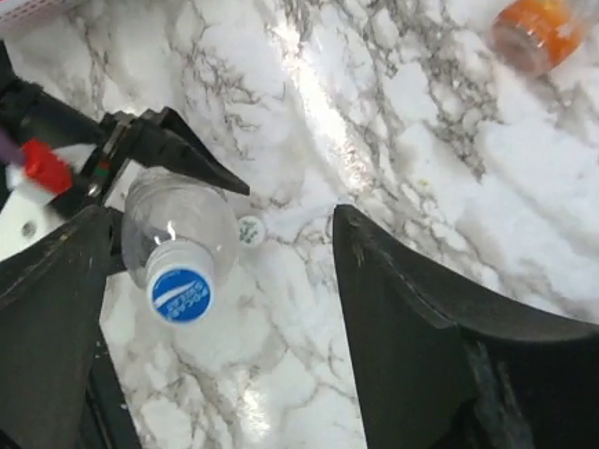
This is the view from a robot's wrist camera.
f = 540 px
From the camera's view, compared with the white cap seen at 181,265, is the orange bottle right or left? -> Right
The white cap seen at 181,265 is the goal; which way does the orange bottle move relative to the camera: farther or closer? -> Closer
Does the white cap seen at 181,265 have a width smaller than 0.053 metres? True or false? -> True
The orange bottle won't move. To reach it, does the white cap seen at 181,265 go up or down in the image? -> Up
